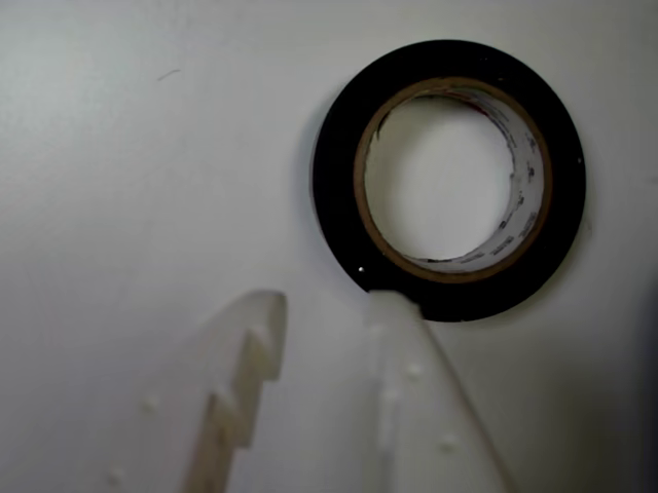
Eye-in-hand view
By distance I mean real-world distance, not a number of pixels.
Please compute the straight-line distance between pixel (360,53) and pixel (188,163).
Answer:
approx. 9.3 centimeters
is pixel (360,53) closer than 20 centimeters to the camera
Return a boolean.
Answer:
true
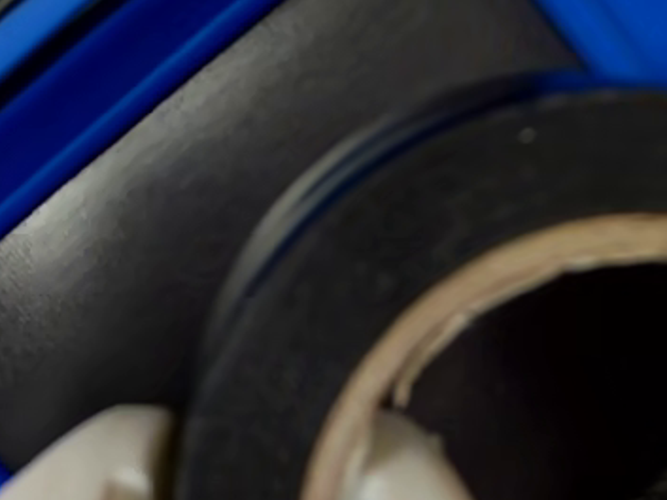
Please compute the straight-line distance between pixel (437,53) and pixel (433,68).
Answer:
approx. 0.4 centimeters
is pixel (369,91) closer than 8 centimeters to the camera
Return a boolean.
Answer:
false
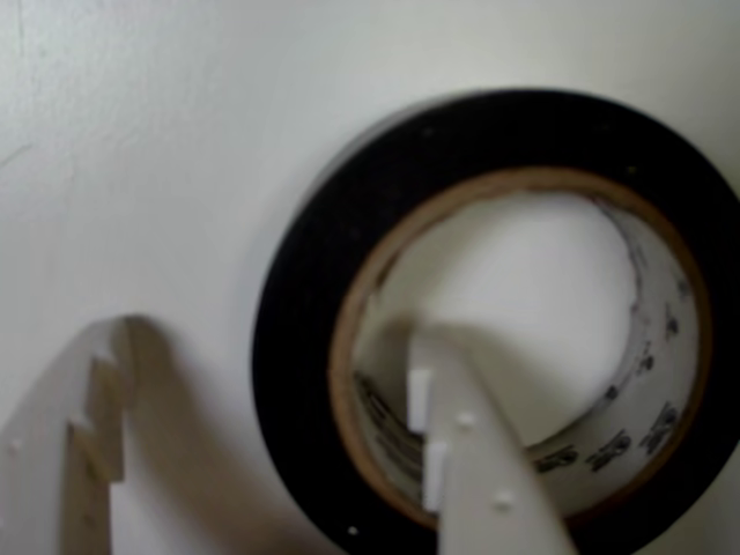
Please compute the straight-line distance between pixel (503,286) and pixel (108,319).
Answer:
approx. 14.6 centimeters
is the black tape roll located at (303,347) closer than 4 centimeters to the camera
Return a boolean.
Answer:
false
